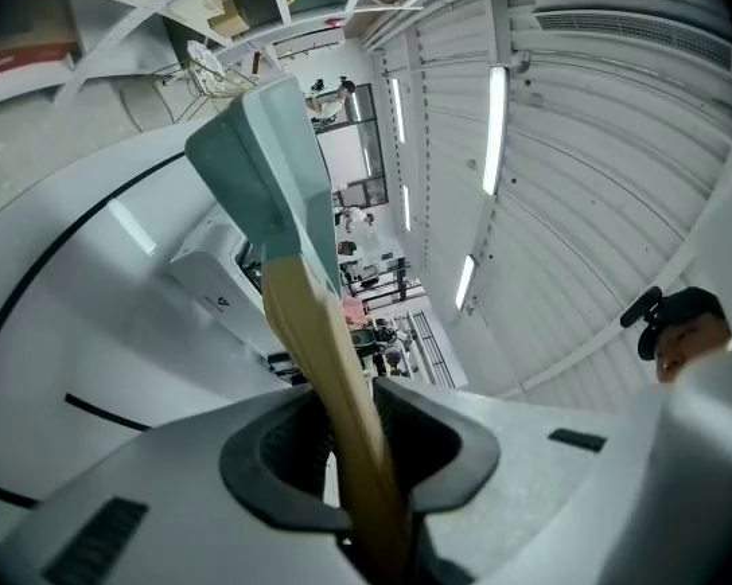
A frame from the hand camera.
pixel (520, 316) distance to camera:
8 ft
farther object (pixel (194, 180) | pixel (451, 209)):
pixel (451, 209)
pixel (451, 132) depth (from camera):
8 ft
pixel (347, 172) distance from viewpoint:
14 ft
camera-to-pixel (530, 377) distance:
7 ft
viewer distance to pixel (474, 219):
9 ft
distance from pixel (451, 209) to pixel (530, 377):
10 ft
